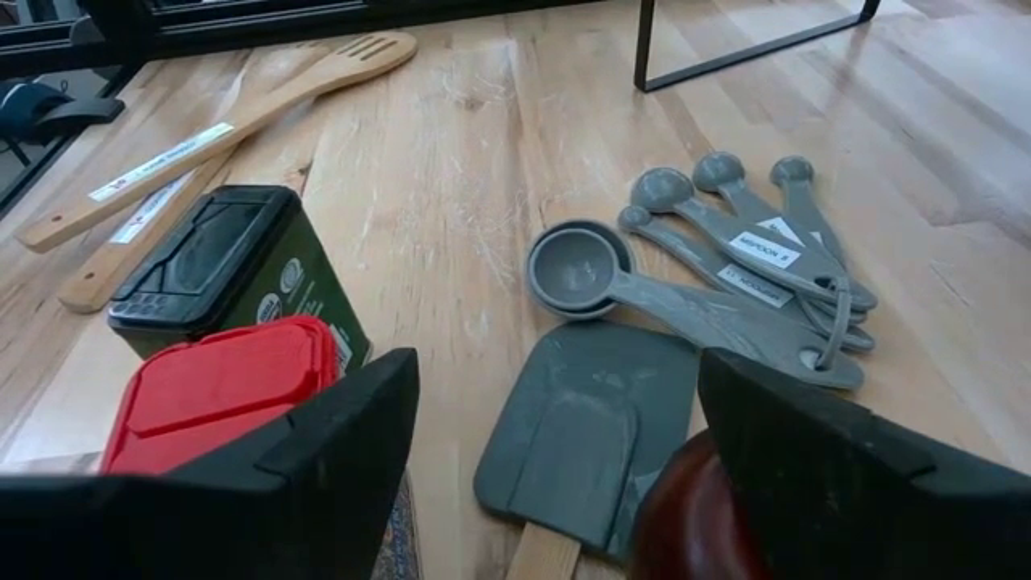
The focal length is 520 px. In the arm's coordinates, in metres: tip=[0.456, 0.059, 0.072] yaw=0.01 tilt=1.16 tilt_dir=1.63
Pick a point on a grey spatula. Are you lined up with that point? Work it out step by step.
Grey spatula: pixel (588, 427)
Spot straight below the gripper: (575, 517)
Error right in the picture ≈ 0.006 m
Error up in the picture ≈ 0.030 m
Picture right, in the arm's axes = (cos(yaw), sin(yaw)) = (cos(0.01), sin(0.01)) = (1.000, 0.010)
Picture up, in the arm's axes = (-sin(yaw), cos(yaw)) = (-0.010, 1.000)
Move = error right × picture right + error up × picture up = 0.006 × (1.000, 0.010) + 0.030 × (-0.010, 1.000) = (0.006, 0.030) m
New position = tip + move = (0.456, 0.059) + (0.006, 0.030) = (0.462, 0.089) m
Distance to move = √(0.006² + 0.030²) = 0.031 m
Lined up (within 0.02 m)? 0.031 ≥ 0.02, so no
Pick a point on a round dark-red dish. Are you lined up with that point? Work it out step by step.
Round dark-red dish: pixel (709, 516)
Spot straight below the gripper: (575, 517)
Error right in the picture ≈ 0.025 m
Error up in the picture ≈ -0.025 m
Picture right, in the arm's axes = (cos(yaw), sin(yaw)) = (cos(0.01), sin(0.01)) = (1.000, 0.010)
Picture up, in the arm's axes = (-sin(yaw), cos(yaw)) = (-0.010, 1.000)
Move = error right × picture right + error up × picture up = 0.025 × (1.000, 0.010) + (-0.025) × (-0.010, 1.000) = (0.025, -0.025) m
New position = tip + move = (0.456, 0.059) + (0.025, -0.025) = (0.481, 0.034) m
Distance to move = √(0.025² + (-0.025)²) = 0.035 m
Lined up (within 0.02 m)? 0.035 ≥ 0.02, so no
